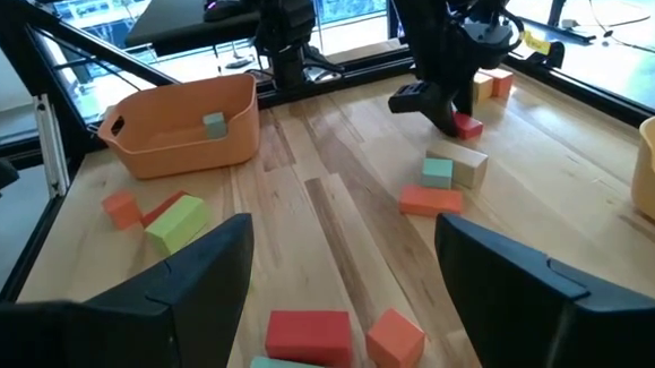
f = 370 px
Suppose the picture is mirrored left-to-right. Is the blue block at 436,165 then to the right or left of the red block at 308,334?
left
To drag a cursor across this photo from the blue block at 436,165 to the red block at 308,334, which way would you move the mouse, right or left?
left
Sorting by position in the frame with the lowest in the image listed first, which of the red block at 308,334 or the orange block at 423,202 comes first?
the red block
